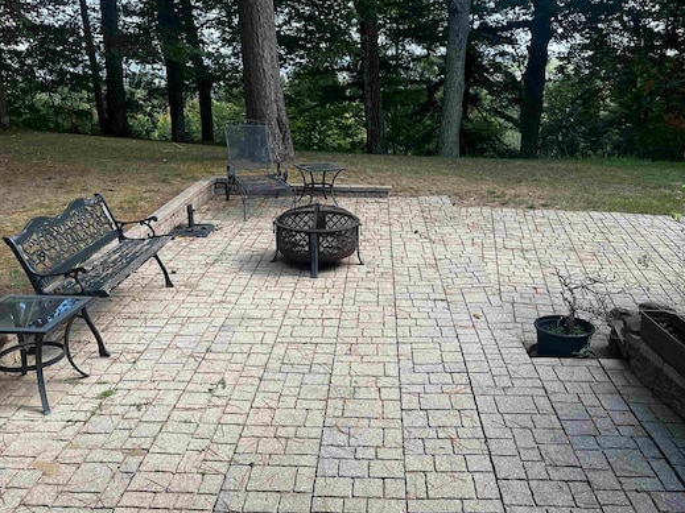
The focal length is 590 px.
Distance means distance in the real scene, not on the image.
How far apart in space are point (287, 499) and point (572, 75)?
65.7ft

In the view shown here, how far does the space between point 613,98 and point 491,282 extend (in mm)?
15423

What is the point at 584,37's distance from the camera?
18.2 meters

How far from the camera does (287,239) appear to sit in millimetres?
5949

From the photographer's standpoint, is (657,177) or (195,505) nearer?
(195,505)

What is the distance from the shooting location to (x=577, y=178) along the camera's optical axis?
37.1 feet

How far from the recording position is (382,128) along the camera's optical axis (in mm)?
19245

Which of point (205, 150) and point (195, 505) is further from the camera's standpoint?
point (205, 150)

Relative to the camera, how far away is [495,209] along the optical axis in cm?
854

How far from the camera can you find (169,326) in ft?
15.1

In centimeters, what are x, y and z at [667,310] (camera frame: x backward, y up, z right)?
(-386, -36, 217)

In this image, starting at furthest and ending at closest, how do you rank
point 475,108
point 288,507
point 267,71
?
point 475,108 → point 267,71 → point 288,507

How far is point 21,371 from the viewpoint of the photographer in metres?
3.62

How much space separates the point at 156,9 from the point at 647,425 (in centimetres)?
1942

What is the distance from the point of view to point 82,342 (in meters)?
4.31

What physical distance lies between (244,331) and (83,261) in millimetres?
1524

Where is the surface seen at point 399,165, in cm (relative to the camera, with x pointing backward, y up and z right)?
(-1275, 198, 124)

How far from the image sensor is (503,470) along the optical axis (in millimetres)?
2861

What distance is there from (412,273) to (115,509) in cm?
383

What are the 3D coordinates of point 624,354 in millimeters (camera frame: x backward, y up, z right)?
(-4005, -677, 1958)

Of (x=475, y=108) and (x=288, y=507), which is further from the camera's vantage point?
(x=475, y=108)

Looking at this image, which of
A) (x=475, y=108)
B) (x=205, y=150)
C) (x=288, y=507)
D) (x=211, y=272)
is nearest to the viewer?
(x=288, y=507)

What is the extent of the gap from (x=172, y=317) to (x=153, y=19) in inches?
679
